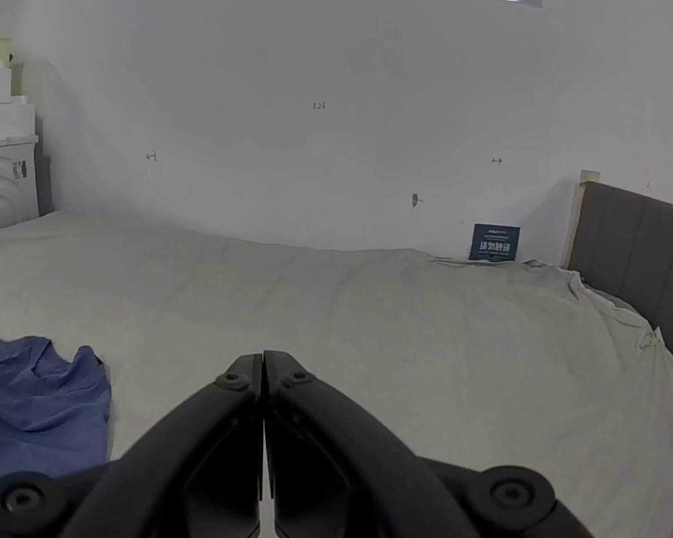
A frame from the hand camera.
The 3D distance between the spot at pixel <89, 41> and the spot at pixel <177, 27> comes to 46.9 cm.
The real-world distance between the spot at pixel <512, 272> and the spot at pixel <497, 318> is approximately 35.2 cm.
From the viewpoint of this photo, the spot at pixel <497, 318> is 73.7 cm away.
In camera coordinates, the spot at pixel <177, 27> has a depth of 94.7 cm.
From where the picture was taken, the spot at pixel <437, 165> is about 108.7 cm away.
